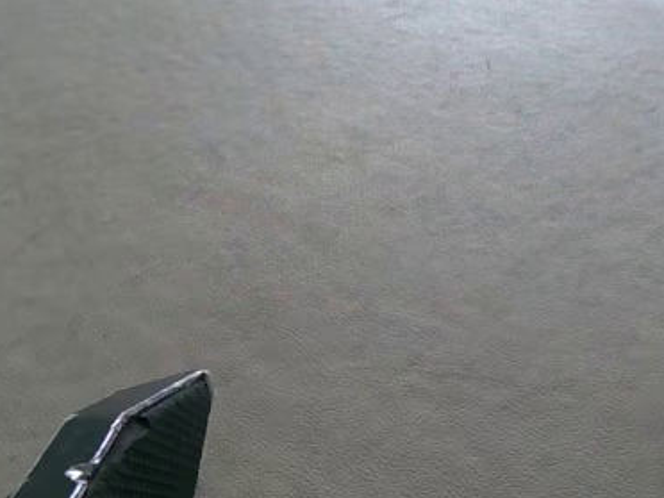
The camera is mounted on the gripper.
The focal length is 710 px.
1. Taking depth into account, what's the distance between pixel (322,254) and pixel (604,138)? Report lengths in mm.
66
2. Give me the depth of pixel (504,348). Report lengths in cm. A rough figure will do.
11
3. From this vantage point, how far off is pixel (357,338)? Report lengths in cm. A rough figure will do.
11
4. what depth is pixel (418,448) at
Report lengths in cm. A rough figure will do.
10
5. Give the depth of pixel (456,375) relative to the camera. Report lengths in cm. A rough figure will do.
11
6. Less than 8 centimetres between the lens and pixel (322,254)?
No.
